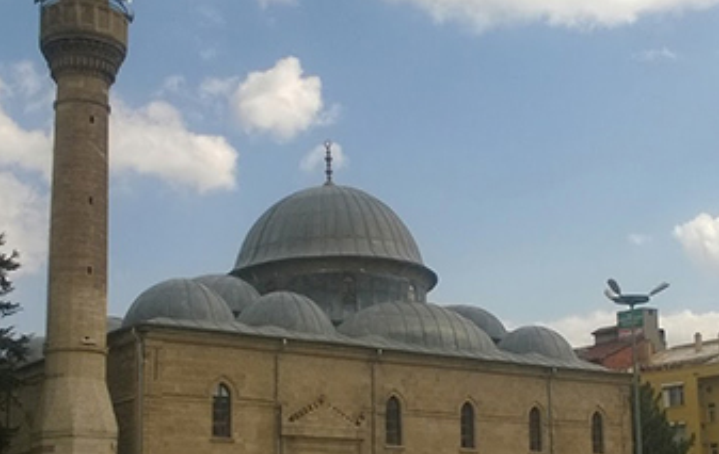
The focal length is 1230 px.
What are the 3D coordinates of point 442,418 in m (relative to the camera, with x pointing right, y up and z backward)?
(2.26, -5.22, -33.20)

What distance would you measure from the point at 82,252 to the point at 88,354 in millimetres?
2324

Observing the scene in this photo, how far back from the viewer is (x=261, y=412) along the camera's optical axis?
29847 mm

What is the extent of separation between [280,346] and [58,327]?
558 centimetres

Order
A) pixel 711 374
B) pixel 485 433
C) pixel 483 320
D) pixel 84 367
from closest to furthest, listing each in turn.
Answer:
1. pixel 84 367
2. pixel 485 433
3. pixel 483 320
4. pixel 711 374

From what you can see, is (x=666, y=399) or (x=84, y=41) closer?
(x=84, y=41)

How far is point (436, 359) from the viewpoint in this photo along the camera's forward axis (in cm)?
3328

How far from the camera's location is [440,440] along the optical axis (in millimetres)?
33050

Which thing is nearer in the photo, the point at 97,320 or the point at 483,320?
the point at 97,320

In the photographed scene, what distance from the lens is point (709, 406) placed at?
178 ft

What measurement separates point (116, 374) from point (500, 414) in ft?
36.8

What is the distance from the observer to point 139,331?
28339mm

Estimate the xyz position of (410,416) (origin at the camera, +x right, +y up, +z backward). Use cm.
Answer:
(137, -507, -3268)

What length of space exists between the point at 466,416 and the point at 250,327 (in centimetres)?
671

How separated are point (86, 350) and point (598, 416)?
660 inches

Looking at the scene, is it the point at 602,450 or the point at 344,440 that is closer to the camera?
the point at 344,440

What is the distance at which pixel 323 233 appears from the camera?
3874cm

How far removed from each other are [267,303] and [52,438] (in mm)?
7956

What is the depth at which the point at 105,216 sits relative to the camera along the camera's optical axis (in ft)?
94.1

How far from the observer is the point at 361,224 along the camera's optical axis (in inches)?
1534

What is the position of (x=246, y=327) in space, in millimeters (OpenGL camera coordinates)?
(-2843, -2549, -31327)

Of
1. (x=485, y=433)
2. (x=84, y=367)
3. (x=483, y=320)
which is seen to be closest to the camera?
(x=84, y=367)

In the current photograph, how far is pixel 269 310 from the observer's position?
1278 inches
